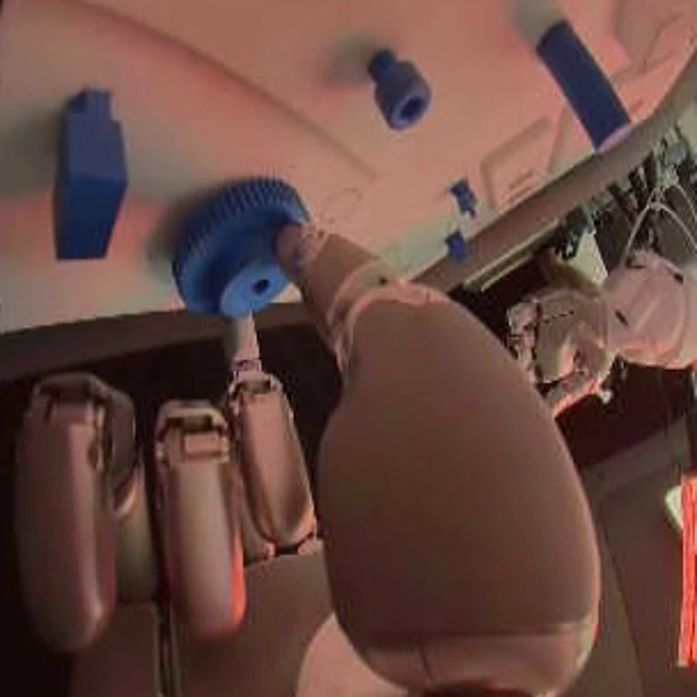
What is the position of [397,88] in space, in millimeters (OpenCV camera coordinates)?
(13, -54, 70)

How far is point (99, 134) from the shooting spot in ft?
0.150

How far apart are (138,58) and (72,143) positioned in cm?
2.4

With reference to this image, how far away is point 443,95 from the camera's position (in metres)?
0.110

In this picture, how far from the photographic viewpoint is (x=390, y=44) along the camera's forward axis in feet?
0.258

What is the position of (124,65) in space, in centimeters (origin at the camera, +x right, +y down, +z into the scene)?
(-5.0, -5.3, 4.9)

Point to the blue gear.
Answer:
(237, 248)

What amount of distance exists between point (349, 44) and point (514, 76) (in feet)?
0.293

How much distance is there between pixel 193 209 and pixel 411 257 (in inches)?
9.06

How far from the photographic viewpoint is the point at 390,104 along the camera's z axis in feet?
0.235

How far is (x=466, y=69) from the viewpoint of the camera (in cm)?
10.0

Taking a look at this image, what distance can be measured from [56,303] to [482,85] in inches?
8.02

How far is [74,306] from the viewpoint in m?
0.109

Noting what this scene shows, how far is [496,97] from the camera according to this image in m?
0.122

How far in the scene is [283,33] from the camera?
62mm
